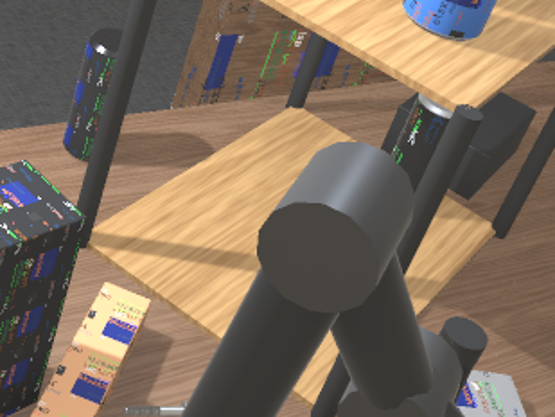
camera depth of the spot at [439, 74]	86.1 cm
distance from camera to the spot at [291, 297]	51.7 cm
estimated depth of the spot at [69, 128]	117.8 cm
estimated depth of the spot at [257, 310]	54.3 cm
